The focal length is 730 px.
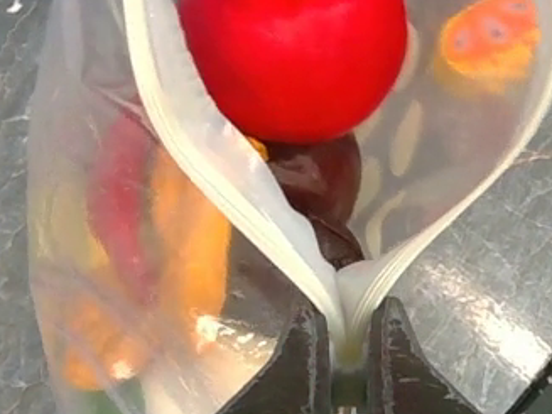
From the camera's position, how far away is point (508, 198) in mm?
391

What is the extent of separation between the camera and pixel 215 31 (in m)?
0.23

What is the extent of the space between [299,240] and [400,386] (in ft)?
0.16

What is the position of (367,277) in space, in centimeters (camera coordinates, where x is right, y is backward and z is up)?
(1.7, -13.5, -1.3)

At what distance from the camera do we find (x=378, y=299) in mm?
135

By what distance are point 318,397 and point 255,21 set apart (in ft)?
0.51

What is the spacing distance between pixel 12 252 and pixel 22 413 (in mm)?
82

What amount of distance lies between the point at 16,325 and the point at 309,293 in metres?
0.29

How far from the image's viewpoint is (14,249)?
399 mm

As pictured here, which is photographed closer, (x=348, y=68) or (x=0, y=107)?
(x=348, y=68)

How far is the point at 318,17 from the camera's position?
0.738 feet

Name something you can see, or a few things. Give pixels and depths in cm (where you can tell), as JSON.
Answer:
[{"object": "carrot", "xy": [191, 257]}, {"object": "maroon ball", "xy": [321, 174], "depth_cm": 24.5}, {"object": "tomato", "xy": [292, 39], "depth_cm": 22.5}, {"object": "zipper", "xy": [152, 93]}]

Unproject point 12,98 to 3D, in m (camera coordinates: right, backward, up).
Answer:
(-0.142, -0.419, 0.059)

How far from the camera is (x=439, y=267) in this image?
0.38 metres

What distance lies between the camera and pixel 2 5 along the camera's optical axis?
1.419 feet

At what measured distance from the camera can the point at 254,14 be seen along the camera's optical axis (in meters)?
0.23
